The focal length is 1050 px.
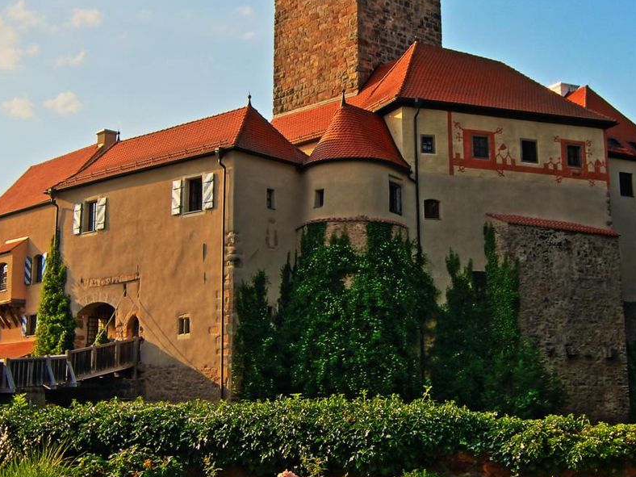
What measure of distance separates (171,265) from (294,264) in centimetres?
334

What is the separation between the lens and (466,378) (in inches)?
1068

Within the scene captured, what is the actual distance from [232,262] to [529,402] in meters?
8.44

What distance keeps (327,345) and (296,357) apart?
93 cm

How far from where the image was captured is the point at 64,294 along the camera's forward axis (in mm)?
31336

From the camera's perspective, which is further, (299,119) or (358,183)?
(299,119)

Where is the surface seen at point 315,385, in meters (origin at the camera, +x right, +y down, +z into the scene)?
(-0.04, 3.57, 25.71)

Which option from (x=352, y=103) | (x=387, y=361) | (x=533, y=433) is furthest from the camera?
(x=352, y=103)

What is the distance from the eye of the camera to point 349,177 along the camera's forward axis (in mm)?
27728

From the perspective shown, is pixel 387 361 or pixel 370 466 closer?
pixel 370 466

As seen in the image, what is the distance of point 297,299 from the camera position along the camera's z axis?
2710 cm

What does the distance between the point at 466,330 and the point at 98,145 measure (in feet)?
50.6

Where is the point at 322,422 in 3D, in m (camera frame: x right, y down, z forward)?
(0.05, 1.88, 10.78)

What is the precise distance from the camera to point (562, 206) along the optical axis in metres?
30.0

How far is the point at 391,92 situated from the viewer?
30.0 meters

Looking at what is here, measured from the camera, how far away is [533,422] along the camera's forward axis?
1039 centimetres

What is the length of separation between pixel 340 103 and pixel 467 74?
407 centimetres

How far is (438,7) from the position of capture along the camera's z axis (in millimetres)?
35838

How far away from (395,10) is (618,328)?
41.8 feet

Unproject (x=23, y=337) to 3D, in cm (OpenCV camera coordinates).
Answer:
(-980, 330, 3556)

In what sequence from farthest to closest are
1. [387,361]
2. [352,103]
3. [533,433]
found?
[352,103]
[387,361]
[533,433]

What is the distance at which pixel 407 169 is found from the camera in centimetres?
2876

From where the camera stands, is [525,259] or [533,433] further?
[525,259]
